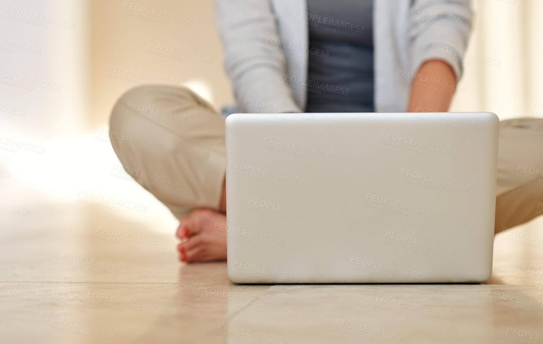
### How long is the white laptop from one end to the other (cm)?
32.0

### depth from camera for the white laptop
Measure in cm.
85.7

